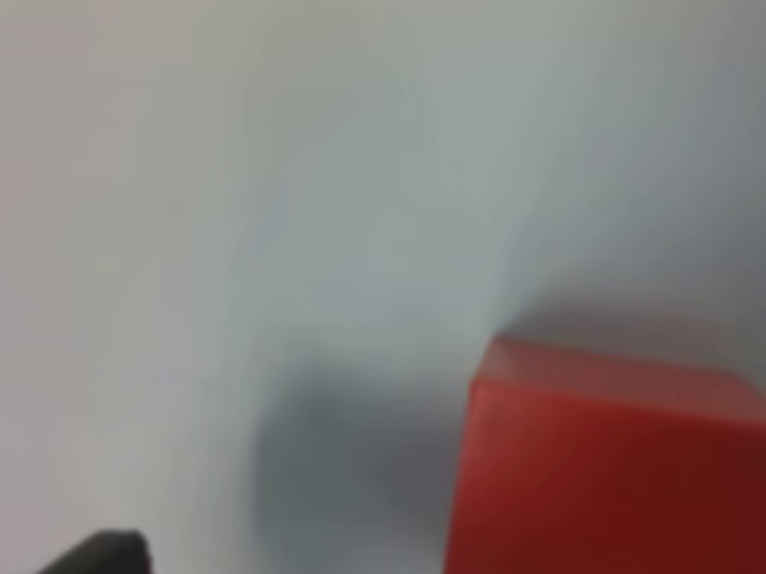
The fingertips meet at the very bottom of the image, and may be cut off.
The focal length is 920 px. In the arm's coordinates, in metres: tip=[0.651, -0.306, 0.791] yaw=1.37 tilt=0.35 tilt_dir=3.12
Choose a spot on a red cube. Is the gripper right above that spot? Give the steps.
Red cube: at (622, 530)
Where the gripper would land: (505, 562)
Error right in the picture ≈ 0.014 m
Error up in the picture ≈ 0.008 m
Picture right, in the arm's axes = (cos(yaw), sin(yaw)) = (cos(1.37), sin(1.37)) = (0.199, 0.980)
Picture up, in the arm's axes = (-sin(yaw), cos(yaw)) = (-0.980, 0.199)
Move = error right × picture right + error up × picture up = 0.014 × (0.199, 0.980) + 0.008 × (-0.980, 0.199) = (-0.005, 0.015) m
Target = tip + move = (0.651, -0.306) + (-0.005, 0.015) = (0.646, -0.291) m
Distance to move = √((-0.005)² + 0.015²) = 0.016 m
Lined up (within 0.02 m)? 0.016 < 0.02, so yes
